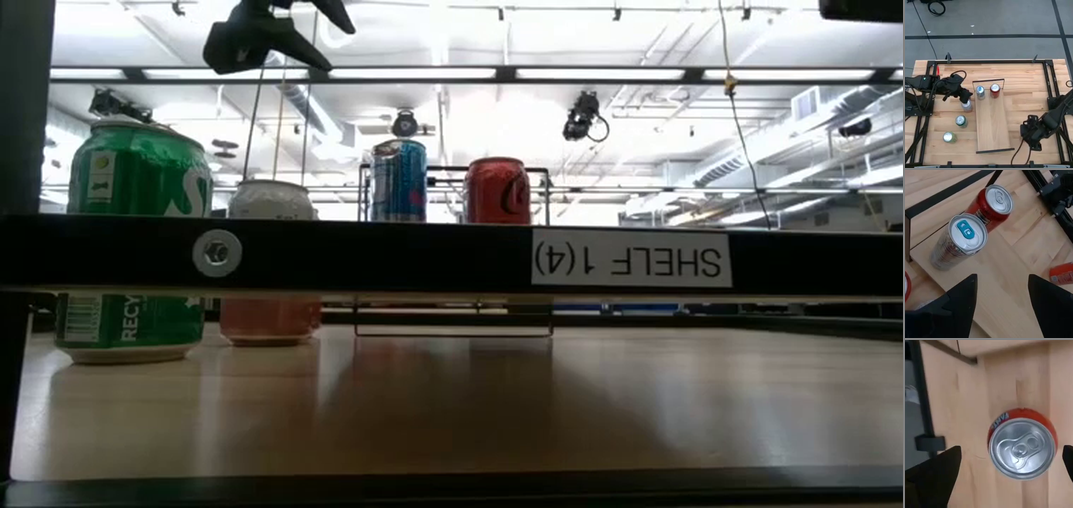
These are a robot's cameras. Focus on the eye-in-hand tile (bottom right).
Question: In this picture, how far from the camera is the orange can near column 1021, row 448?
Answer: 119 mm

